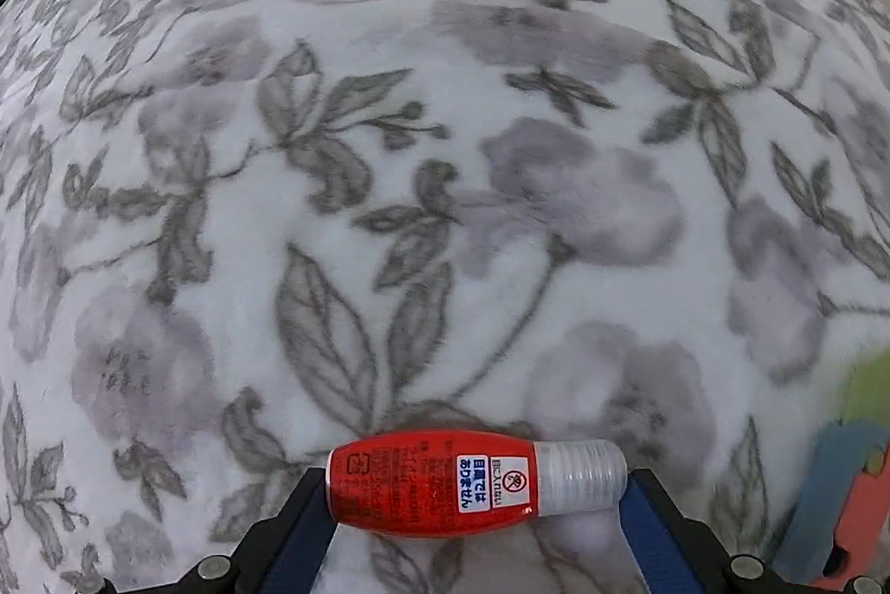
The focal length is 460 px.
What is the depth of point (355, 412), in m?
0.12
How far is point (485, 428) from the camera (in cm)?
11.7
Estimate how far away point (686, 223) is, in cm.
12.2
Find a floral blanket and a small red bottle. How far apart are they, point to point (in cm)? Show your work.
Floral blanket: at (334, 142), depth ≈ 12.3 cm
Small red bottle: at (404, 484), depth ≈ 10.3 cm
Gap across the image ≈ 9.7 cm
Depth gap = 12.3 - 10.3 = 2.0 cm
Distance = √(gap across the image² + depth gap²) = √(9.7² + 2.0²) = 9.9 cm
